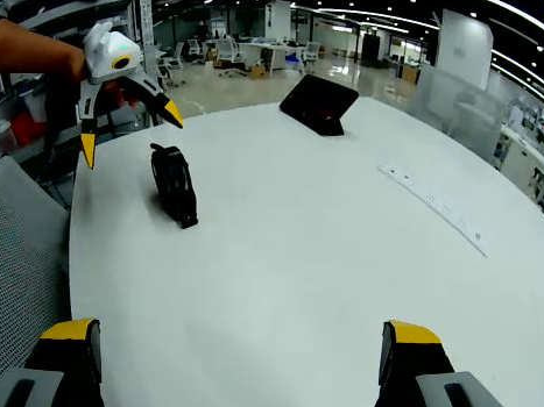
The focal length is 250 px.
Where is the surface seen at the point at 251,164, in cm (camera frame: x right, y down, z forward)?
(-3.8, -7.1, 44.4)

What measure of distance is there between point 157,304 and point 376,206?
0.34 metres

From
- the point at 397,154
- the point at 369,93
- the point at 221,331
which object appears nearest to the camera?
the point at 221,331

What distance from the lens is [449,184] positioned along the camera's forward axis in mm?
452

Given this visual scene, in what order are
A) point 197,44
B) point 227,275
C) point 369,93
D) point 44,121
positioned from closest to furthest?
point 227,275 → point 44,121 → point 369,93 → point 197,44

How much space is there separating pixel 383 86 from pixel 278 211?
4.62 m

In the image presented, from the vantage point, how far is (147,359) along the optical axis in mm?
177

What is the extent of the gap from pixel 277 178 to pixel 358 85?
159.08 inches

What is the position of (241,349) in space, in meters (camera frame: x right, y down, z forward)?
(-0.025, 0.138, 0.202)

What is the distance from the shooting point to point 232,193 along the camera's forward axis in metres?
0.38

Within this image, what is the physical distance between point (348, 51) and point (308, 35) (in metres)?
1.07

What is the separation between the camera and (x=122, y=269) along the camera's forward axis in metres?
0.25

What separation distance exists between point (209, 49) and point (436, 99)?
16.308ft

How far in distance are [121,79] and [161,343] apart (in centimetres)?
36.0

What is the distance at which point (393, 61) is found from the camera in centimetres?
472.7

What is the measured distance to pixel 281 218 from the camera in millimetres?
342

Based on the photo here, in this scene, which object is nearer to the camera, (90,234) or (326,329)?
(326,329)

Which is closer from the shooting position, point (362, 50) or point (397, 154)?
point (397, 154)

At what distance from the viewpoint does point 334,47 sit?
5.03 m

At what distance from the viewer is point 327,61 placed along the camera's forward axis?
4844mm

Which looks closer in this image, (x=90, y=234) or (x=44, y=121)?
(x=90, y=234)

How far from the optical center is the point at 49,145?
2.469 feet

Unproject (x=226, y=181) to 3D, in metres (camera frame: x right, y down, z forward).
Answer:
(-0.074, -0.035, 0.399)
